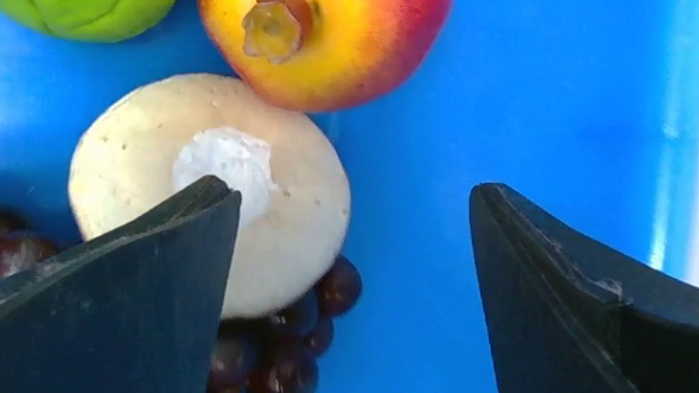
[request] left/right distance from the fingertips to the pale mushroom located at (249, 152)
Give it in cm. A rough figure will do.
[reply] 3 cm to the left.
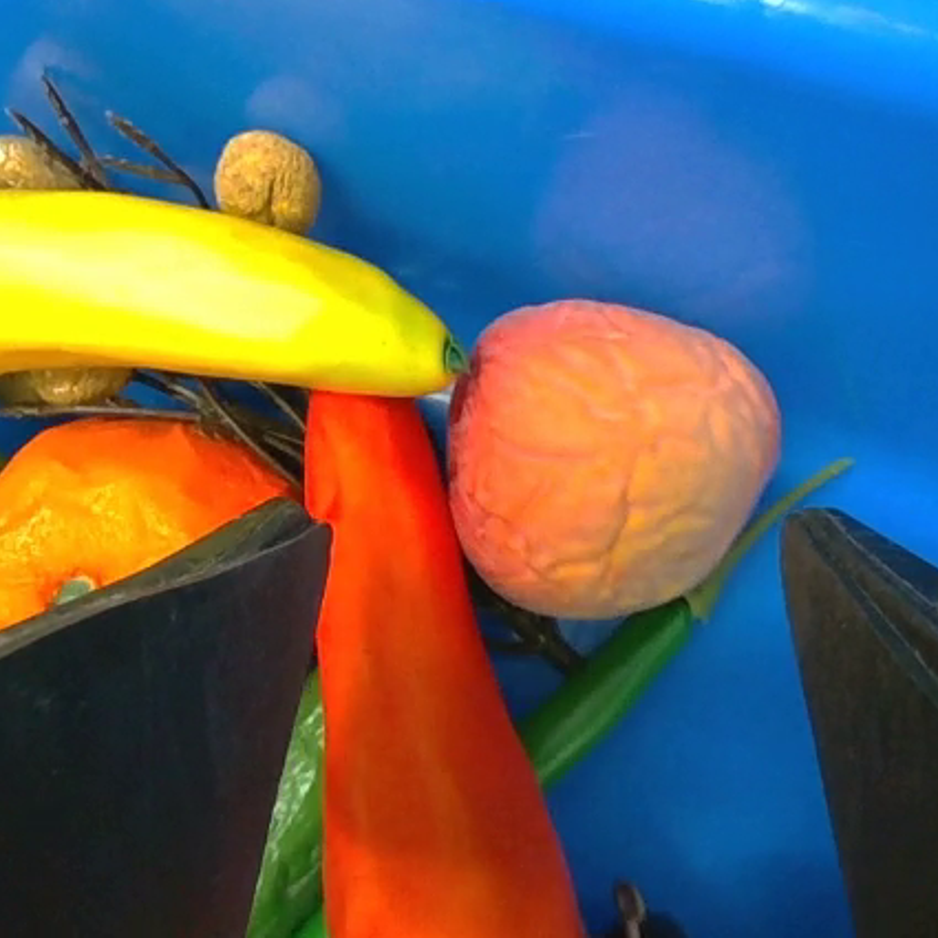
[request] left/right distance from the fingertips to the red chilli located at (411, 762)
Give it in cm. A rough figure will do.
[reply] 2 cm to the left.
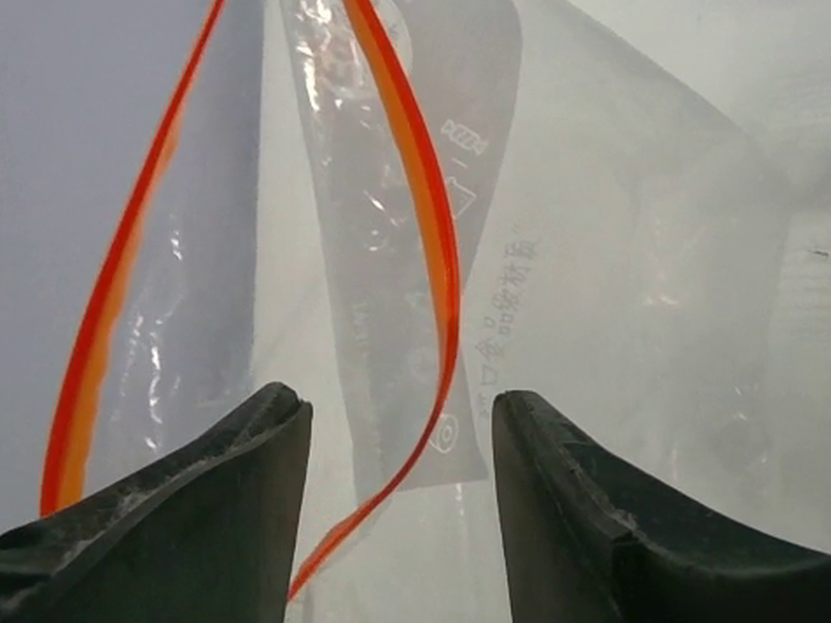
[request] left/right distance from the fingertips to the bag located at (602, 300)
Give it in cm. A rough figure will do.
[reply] 10 cm to the right.
